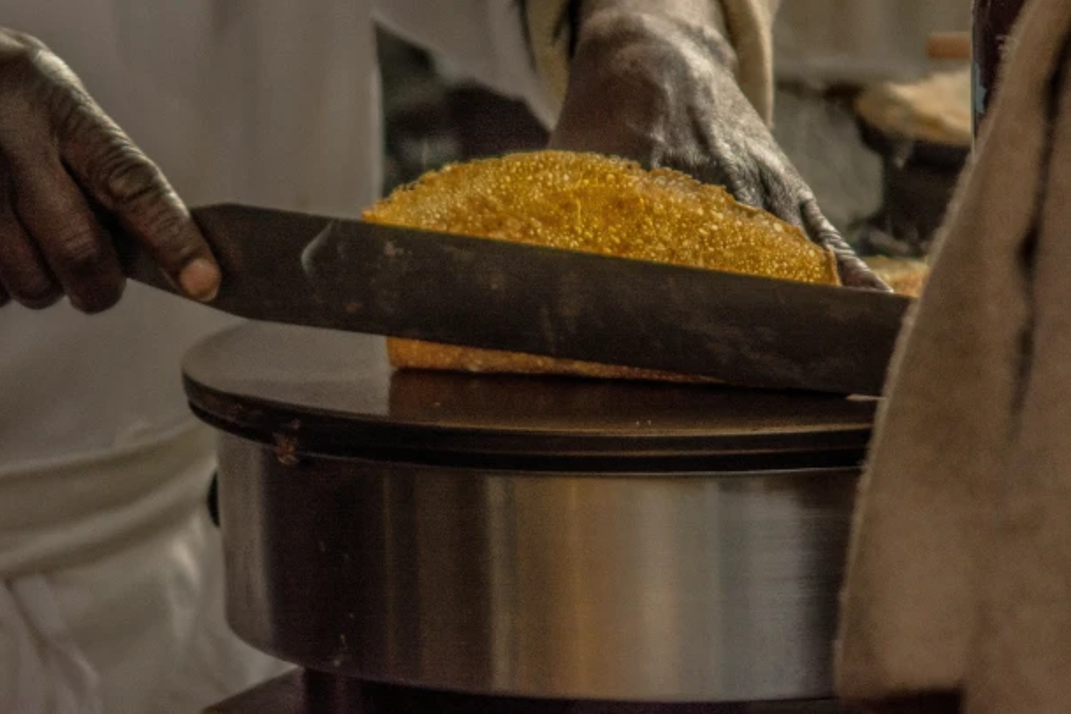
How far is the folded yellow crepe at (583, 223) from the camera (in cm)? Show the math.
Edges: (366, 220), (809, 240)
Real size ≈ 27.3 cm
Size in pixels = √((809 - 366)² + (240 - 220)²) = 443 px
Focal length ≈ 3190 px
Depth = focal length · real size / size in pixels = 3190 · 27.3 / 443 = 196.6 cm
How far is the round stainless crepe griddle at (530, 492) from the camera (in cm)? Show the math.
Edges: (183, 381), (861, 471)
Real size ≈ 38.0 cm
Size in pixels = √((861 - 183)² + (471 - 381)²) = 684 px
Depth = focal length · real size / size in pixels = 3190 · 38.0 / 684 = 177.2 cm
